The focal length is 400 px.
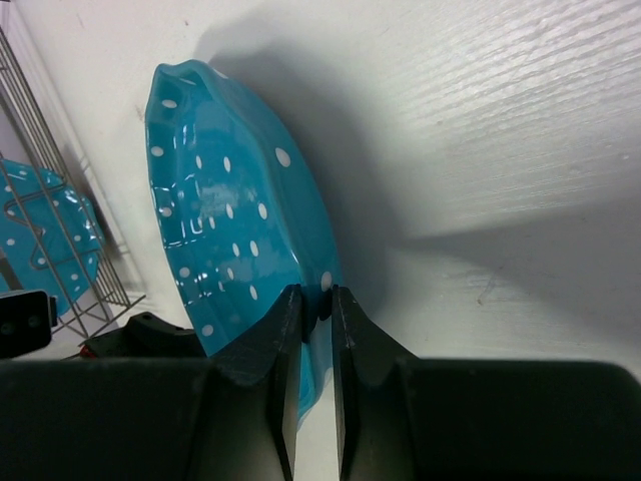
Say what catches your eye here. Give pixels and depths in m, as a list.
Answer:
- racked teal plate (58, 232): 0.458 m

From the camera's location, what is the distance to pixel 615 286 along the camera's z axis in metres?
0.111

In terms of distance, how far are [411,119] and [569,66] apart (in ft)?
0.161

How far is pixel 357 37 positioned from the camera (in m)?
0.139

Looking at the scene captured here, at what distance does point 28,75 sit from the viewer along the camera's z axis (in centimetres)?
47.6

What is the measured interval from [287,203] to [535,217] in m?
0.080

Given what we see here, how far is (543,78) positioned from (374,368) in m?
0.089

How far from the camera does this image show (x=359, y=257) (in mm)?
183

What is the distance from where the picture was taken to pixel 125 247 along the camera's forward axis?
46.3 cm

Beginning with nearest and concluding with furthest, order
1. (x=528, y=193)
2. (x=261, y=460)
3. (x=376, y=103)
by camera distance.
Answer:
(x=261, y=460) < (x=528, y=193) < (x=376, y=103)

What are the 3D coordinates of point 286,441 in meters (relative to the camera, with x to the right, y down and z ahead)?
(-0.006, 0.042, 0.081)

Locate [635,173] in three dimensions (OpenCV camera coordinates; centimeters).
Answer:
(8.0, -1.6, 9.8)

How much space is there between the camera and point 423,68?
0.127m

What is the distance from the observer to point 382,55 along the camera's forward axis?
135 millimetres

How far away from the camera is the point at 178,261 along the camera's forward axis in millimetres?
280

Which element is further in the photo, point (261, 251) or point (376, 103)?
point (261, 251)

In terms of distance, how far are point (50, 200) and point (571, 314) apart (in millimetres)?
491

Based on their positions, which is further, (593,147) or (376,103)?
(376,103)
